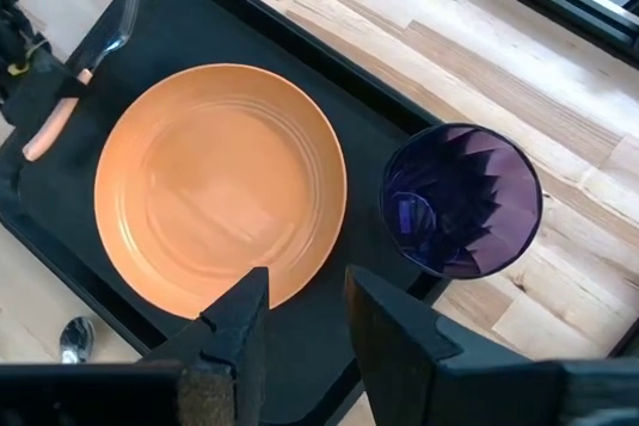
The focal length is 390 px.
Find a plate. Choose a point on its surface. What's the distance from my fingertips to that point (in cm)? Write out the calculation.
Where the fingertips would meet: pixel (312, 281), depth ≈ 10.9 cm
Plate: pixel (221, 179), depth ≈ 40.4 cm
Forward = object depth - fingertip depth = 40.4 - 10.9 = 29.5 cm
Right of the fingertips ≈ -6.6 cm
Down from the fingertips ≈ -5.6 cm
Total distance = sqrt(forward^2 + right^2 + down^2) = sqrt(29.5^2 + (-6.6)^2 + (-5.6)^2) = 30.7 cm
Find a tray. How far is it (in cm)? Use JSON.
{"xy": [191, 31], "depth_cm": 42.9}
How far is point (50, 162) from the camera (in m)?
0.437
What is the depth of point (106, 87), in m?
0.436
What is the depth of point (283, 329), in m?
0.385
